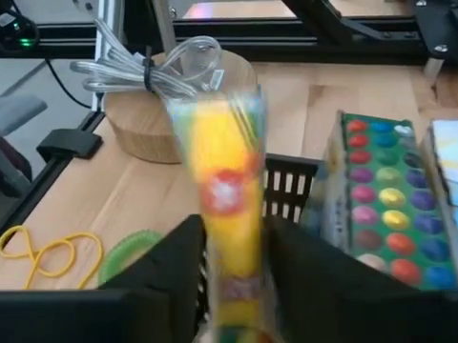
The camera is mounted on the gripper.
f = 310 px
claw alignment to the wooden disc at 135,110 (meters; use signs: + is right and up) = -0.07, 0.01
the wooden disc at 135,110 forward offset from the jaw tips along the approach axis (meters) = 0.16
